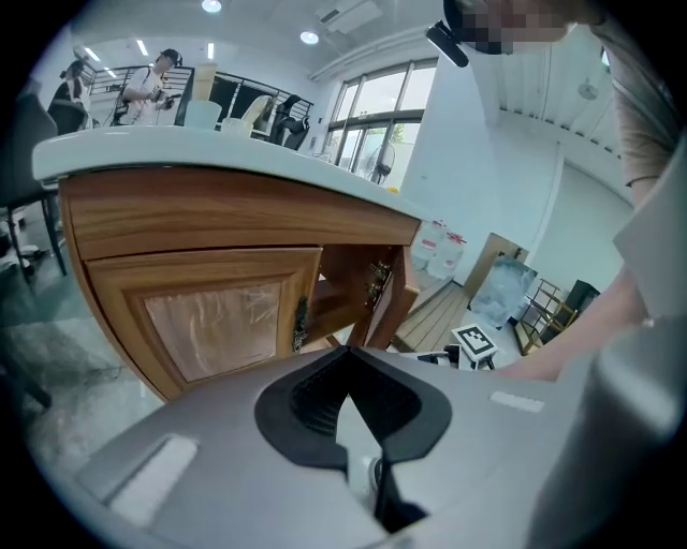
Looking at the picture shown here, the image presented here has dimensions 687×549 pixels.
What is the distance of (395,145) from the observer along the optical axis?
2.95 metres

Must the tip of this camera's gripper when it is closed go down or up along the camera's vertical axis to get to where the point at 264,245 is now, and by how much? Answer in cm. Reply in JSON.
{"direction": "up", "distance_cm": 8.1}

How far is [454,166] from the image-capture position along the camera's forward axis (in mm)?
1990

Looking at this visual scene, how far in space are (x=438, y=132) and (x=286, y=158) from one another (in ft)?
10.94

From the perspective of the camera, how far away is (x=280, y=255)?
0.18m

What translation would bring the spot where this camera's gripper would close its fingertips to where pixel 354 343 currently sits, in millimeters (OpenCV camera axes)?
(22, 226, 475)

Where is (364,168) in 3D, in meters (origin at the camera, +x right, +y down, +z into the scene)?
(0.436, -2.531, 3.641)

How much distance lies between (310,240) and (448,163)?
299.0 cm

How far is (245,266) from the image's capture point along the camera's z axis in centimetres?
15.8

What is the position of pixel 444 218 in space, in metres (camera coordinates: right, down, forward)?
(1.537, -0.821, 2.259)

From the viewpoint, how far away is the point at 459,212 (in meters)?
2.08

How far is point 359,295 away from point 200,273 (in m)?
0.45

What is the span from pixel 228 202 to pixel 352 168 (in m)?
4.61

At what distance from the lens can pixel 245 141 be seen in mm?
88

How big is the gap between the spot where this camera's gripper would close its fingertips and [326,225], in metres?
0.14

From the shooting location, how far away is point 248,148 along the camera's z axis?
9.2 centimetres

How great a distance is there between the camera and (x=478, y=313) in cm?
161.0

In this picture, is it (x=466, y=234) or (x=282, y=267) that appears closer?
(x=282, y=267)

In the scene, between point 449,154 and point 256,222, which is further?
point 449,154

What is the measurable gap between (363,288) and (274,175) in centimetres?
43.0

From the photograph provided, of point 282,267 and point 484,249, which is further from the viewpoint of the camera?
point 484,249

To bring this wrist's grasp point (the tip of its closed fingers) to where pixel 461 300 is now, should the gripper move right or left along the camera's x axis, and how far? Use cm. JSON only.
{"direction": "right", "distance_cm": 129.7}

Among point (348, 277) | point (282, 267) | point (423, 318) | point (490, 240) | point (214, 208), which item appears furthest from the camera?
point (490, 240)

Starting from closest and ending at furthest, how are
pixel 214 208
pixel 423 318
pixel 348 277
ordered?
pixel 214 208
pixel 348 277
pixel 423 318

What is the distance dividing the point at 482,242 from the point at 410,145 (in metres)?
2.41

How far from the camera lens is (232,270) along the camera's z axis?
0.15 meters

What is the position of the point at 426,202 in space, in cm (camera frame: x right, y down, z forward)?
(132.5, -113.8, 242.5)
